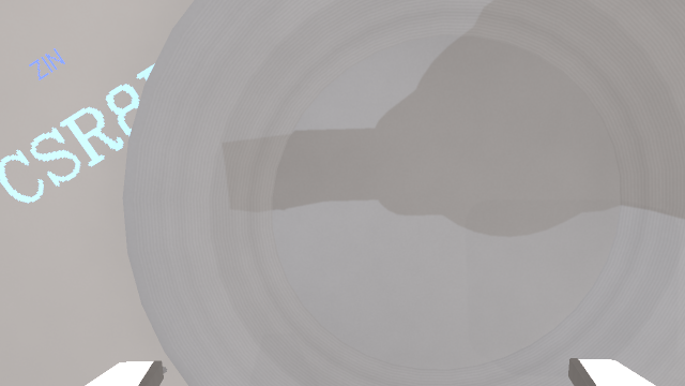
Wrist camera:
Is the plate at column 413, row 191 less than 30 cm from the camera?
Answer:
yes
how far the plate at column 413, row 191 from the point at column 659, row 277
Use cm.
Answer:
9.1
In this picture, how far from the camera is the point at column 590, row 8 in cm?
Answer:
17.3
